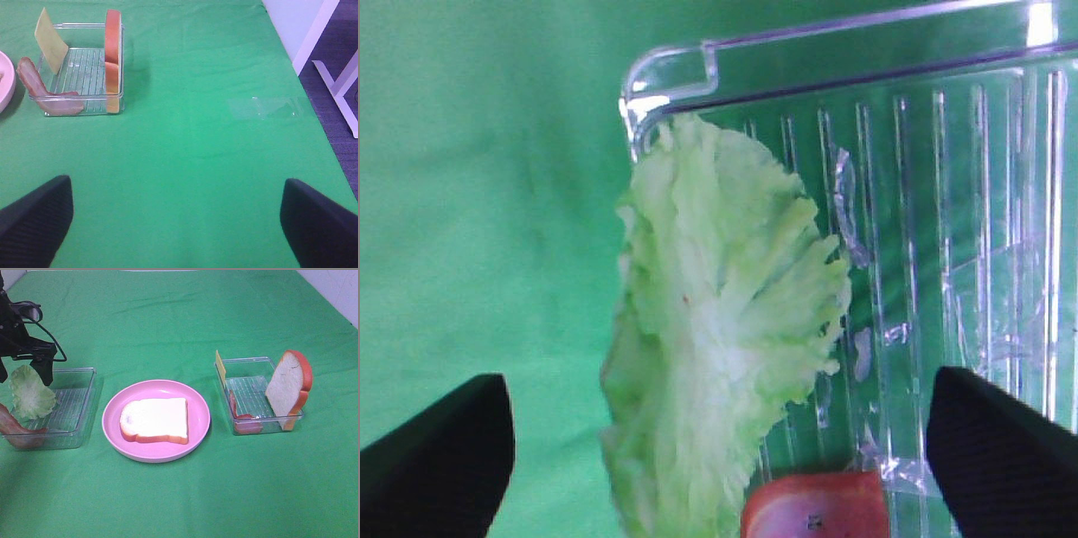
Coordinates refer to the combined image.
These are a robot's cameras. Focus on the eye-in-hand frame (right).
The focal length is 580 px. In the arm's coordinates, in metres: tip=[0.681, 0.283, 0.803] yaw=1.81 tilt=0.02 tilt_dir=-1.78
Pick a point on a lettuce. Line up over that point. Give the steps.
Lettuce: pixel (721, 357)
Where the gripper would land: (720, 311)
Offset right in the picture ≈ 0.000 m
Offset up in the picture ≈ -0.016 m
Picture right, in the arm's axes = (cos(yaw), sin(yaw)) = (cos(1.81), sin(1.81)) = (-0.237, 0.972)
Picture up, in the arm's axes = (-sin(yaw), cos(yaw)) = (-0.972, -0.237)
Move = offset right × picture right + offset up × picture up = 0.000 × (-0.237, 0.972) + (-0.016) × (-0.972, -0.237) = (0.016, 0.004) m
New position = tip + move = (0.681, 0.283) + (0.016, 0.004) = (0.697, 0.287) m
Length of the move = √(0.016² + 0.004²) = 0.016 m
Already lined up (within 0.02 m)? 0.016 < 0.02, so yes
